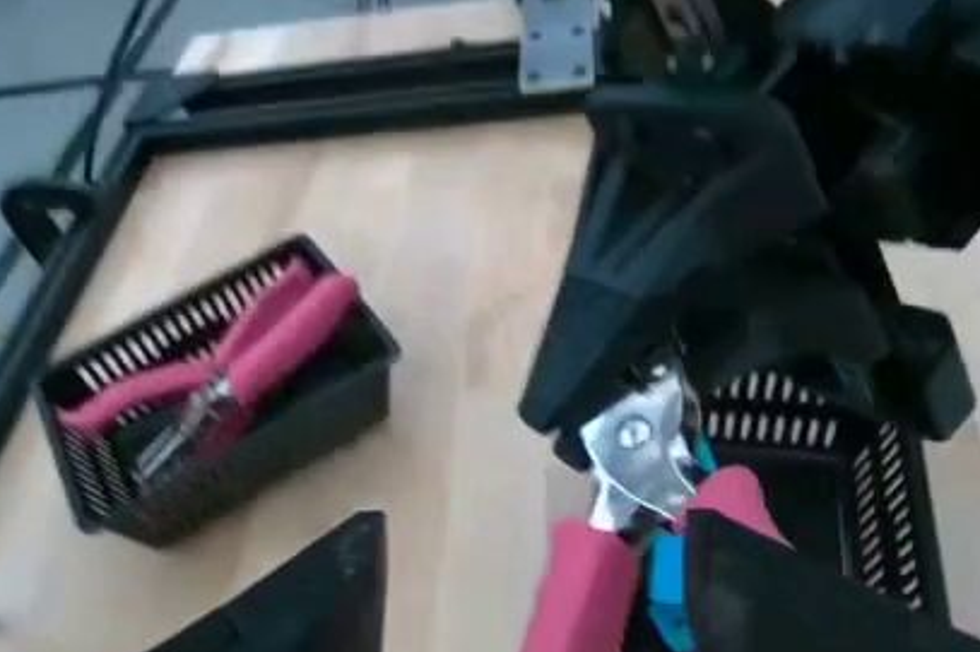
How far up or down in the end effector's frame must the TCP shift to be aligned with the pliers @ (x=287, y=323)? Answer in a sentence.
The TCP, moving up or down in gripper coordinates to center on the pliers @ (x=287, y=323), needs to go 36 mm down.
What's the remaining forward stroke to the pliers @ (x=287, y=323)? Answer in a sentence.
In the pointing direction, the distance still to close between the jaws and the pliers @ (x=287, y=323) is 261 mm.
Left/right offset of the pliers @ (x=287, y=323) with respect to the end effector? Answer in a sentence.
Compared with the fingertips, the pliers @ (x=287, y=323) sit off to the side by 90 mm left.
